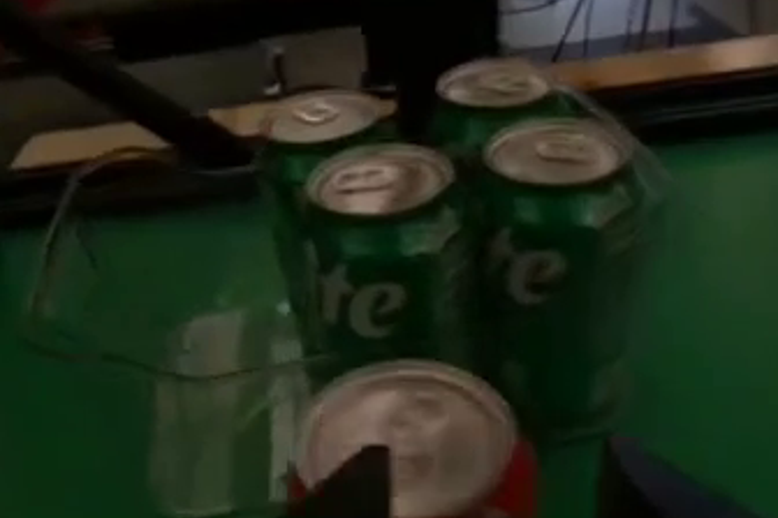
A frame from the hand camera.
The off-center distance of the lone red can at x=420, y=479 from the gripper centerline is 0.7 cm left.
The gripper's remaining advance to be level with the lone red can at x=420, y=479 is 5.9 cm.
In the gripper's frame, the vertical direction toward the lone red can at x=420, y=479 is down.
